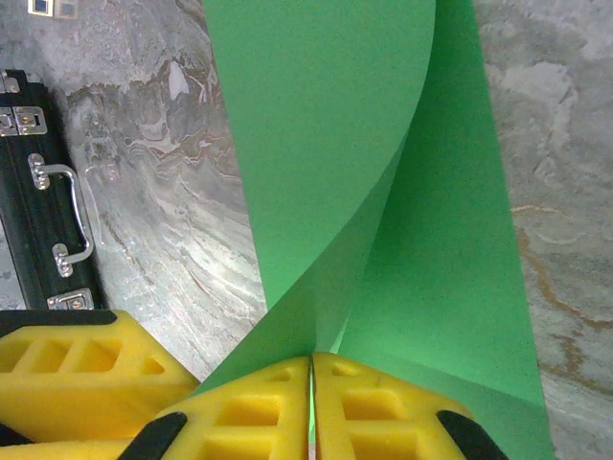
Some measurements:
[request] How far is the point at 190,396 from where the picture was taken (cm)?
[reply] 7.1
[request] Please tell me the depth of the point at 11,272 as seen from the camera. In cm, please.
[reply] 59.3
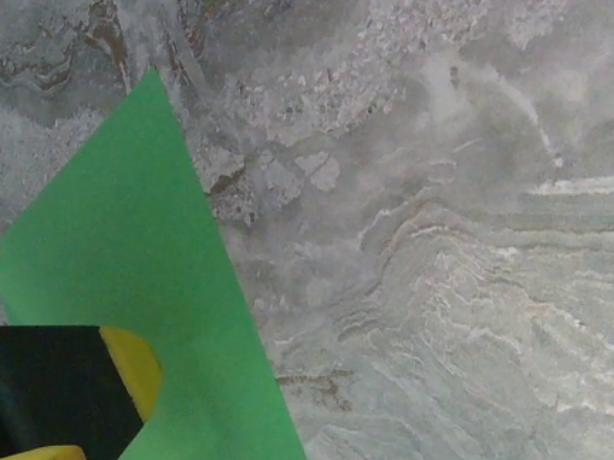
[request] How far is the point at 47,337 from where the picture was taken (cm)?
[reply] 17.1
[request] Please tell me the depth of the point at 573,357 as seen from the camera. In cm, please.
[reply] 12.8
